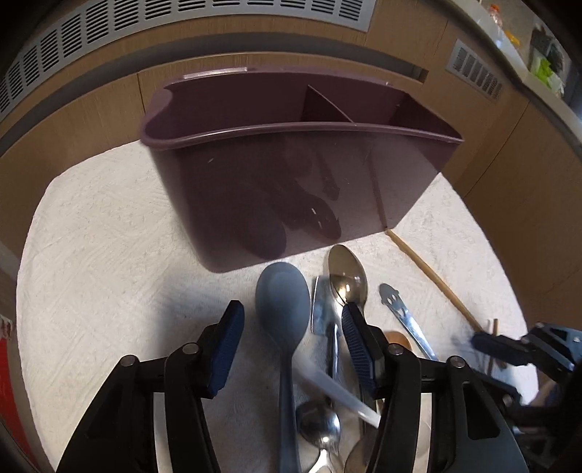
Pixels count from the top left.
Query: closest to cam between the dark purple utensil caddy at x=291, y=174 and the white towel at x=108, y=254?
Result: The dark purple utensil caddy.
Query: The blue silicone spoon at x=282, y=309 is how far from the camera (inches)?
Result: 4.6 inches.
Query: Next, the distance between the point at x=174, y=240 and the dark purple utensil caddy at x=291, y=174. I need it in inches.
Result: 4.4 inches.
Query: How far is the steel spoon at x=347, y=274 from where the picture was taken (inches)?
Result: 5.8 inches.
Query: Could you estimate how far the point at x=225, y=406 is from the camera (inches)?
Result: 4.0 inches.
Query: Give an estimate of the distance between the white towel at x=108, y=254 and the blue silicone spoon at x=282, y=309. I need it in inches.
Result: 5.8 inches.
Query: How far is the point at x=465, y=234 from where the picture was taken (inches)?
Result: 8.1 inches.
